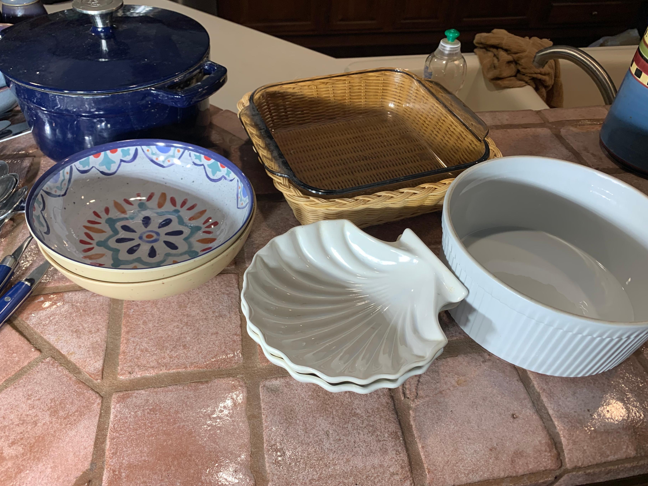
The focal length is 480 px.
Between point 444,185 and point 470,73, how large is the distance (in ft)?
3.12

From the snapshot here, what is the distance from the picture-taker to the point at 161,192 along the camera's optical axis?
24.3 inches

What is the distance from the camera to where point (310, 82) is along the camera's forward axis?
76 cm

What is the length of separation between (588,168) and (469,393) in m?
0.27

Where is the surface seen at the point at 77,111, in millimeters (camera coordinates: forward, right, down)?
(561, -287, -154)

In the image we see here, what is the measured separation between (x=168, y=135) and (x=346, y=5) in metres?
1.80

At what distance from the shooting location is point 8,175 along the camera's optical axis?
25.1 inches

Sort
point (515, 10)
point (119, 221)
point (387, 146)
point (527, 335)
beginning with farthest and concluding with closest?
point (515, 10) → point (387, 146) → point (119, 221) → point (527, 335)

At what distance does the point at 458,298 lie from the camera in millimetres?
439

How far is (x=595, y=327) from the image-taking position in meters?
0.37

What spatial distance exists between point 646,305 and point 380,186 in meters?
0.29

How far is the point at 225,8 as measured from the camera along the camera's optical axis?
207 cm

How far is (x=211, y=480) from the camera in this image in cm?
40

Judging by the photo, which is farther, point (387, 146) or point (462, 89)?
point (462, 89)

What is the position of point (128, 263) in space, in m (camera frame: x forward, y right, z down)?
(0.54, -0.22, 0.02)

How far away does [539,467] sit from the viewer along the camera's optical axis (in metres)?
0.43

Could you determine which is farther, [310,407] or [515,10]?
[515,10]

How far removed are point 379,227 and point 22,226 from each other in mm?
446

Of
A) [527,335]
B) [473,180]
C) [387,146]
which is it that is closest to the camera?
[527,335]

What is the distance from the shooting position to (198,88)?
58cm

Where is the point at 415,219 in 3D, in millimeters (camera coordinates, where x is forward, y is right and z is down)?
(628, 118, -30)

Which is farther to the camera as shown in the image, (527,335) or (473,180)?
(473,180)

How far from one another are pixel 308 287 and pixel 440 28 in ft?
7.16
